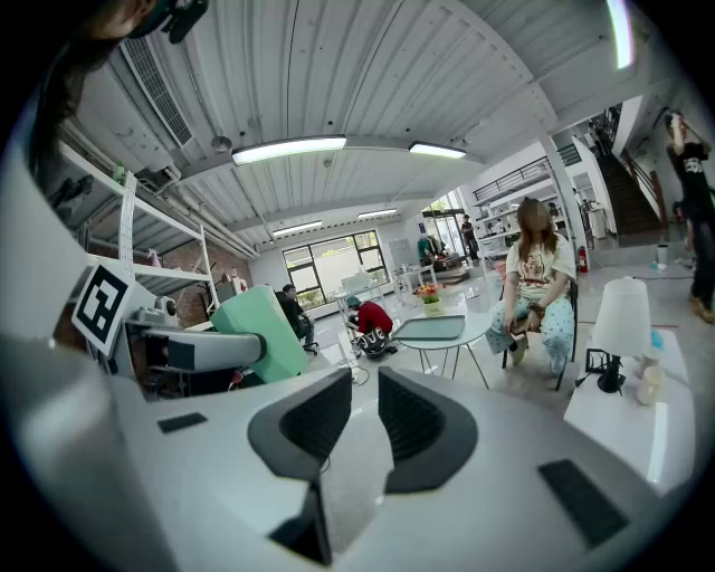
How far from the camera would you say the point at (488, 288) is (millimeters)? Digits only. 2946
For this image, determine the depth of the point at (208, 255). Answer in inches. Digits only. 93.4
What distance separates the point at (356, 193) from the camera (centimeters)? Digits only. 365.8
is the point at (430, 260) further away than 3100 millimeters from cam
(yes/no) Yes.
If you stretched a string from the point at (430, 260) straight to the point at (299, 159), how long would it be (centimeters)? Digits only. 465.6
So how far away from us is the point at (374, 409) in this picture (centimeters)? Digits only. 117.2
